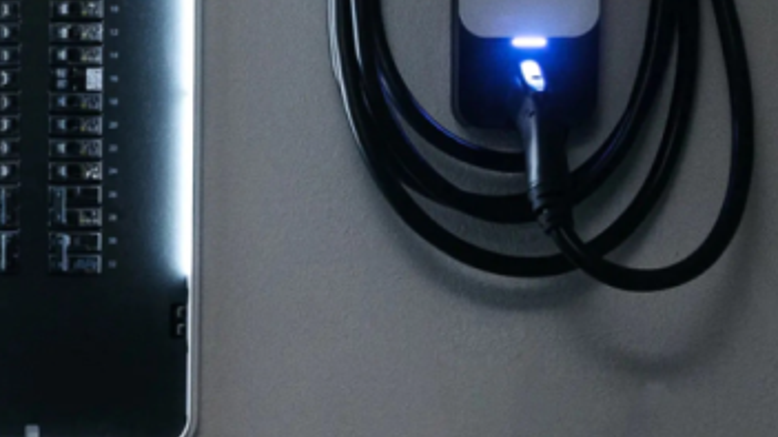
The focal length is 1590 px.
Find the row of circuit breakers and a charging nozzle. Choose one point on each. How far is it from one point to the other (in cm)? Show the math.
Row of circuit breakers: at (5, 89), depth ≈ 177.9 cm
Charging nozzle: at (544, 149), depth ≈ 167.8 cm
Difference in the image plane ≈ 58.9 cm
Depth difference = 177.9 - 167.8 = 10.1 cm
Total distance = √(difference in the image plane² + depth difference²) = √(58.9² + 10.1²) = 59.8 cm
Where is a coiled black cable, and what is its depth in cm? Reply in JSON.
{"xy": [661, 47], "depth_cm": 174.5}
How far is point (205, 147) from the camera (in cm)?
179.5
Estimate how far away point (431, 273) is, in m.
1.79
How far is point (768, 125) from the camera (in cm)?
178.9
